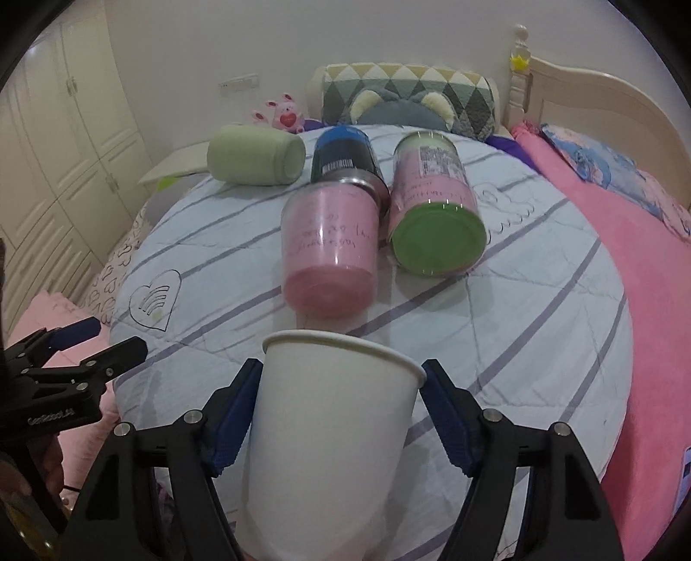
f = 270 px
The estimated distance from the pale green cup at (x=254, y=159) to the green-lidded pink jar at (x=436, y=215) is 210 mm.
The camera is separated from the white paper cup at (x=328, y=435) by 76 mm.
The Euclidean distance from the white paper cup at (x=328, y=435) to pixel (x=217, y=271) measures 174 mm.
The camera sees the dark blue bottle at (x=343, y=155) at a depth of 191 mm.
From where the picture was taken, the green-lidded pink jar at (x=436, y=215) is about 142 mm away.
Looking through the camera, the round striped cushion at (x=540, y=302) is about 155 mm away.
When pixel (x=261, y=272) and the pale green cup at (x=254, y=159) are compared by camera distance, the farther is the pale green cup at (x=254, y=159).
